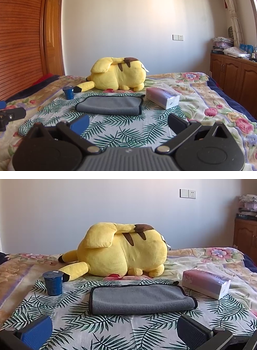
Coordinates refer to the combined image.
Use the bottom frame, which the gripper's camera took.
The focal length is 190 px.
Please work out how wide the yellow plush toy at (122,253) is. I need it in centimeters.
21.9cm.
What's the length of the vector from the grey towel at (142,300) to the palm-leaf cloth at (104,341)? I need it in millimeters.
193mm.
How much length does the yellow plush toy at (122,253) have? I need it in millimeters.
460mm.
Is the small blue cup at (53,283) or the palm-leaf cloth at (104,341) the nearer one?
The palm-leaf cloth.
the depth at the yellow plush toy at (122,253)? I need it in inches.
30.5in.
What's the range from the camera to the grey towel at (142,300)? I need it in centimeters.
53.3cm.
